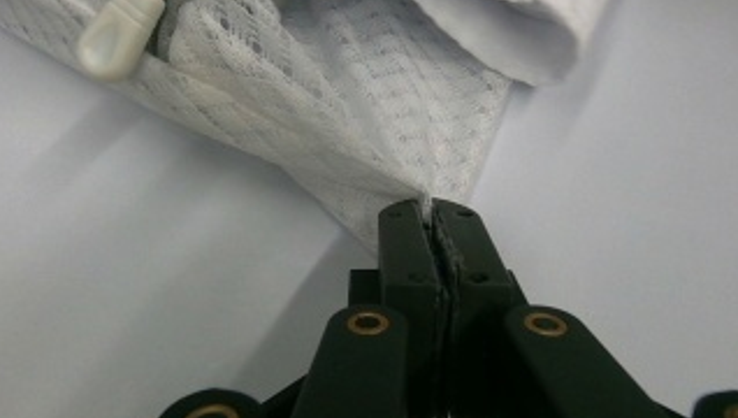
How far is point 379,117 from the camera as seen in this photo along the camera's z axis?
10.9 centimetres

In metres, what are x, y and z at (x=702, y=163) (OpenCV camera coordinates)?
(0.091, -0.012, 0.135)

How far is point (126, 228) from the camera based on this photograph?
0.384 feet

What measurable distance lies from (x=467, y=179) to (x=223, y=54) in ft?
0.192

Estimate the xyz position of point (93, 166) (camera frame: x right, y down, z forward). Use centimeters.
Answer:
(-6.6, -1.0, 12.2)

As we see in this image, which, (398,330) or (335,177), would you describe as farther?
(335,177)

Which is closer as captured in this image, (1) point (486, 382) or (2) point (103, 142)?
(1) point (486, 382)

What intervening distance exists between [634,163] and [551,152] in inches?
0.92

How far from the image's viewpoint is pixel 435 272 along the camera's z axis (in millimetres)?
76

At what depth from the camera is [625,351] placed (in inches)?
4.50

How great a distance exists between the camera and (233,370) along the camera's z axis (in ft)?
0.351

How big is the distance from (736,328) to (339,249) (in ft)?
0.320

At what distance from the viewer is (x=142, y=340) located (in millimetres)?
108

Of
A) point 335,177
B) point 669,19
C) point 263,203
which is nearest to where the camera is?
point 335,177

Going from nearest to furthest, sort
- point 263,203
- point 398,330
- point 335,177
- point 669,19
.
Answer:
point 398,330
point 335,177
point 263,203
point 669,19

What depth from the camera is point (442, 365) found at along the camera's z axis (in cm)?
7.6

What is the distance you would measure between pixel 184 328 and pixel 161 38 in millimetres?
60

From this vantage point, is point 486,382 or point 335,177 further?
point 335,177

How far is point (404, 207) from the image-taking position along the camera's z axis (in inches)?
3.76

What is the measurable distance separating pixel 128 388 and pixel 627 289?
4.52 inches

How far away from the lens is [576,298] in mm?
118

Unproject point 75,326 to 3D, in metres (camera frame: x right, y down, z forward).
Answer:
(-0.063, 0.025, 0.108)

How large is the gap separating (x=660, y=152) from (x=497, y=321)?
9.3 cm
